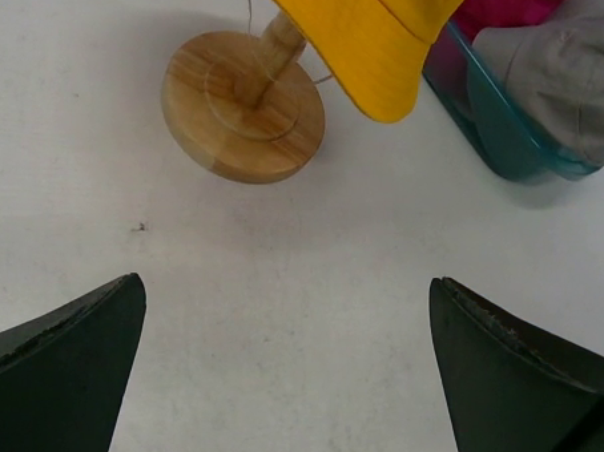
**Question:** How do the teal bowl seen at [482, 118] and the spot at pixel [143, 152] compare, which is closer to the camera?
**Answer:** The spot at pixel [143, 152]

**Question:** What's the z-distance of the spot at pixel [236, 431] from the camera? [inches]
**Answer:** 15.1 inches

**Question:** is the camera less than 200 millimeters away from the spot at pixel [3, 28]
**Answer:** No

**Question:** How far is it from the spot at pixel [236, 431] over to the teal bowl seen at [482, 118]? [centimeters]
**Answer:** 42.8 centimeters

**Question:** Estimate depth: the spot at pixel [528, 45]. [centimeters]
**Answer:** 53.5 centimeters

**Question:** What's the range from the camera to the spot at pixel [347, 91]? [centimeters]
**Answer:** 27.4 centimeters

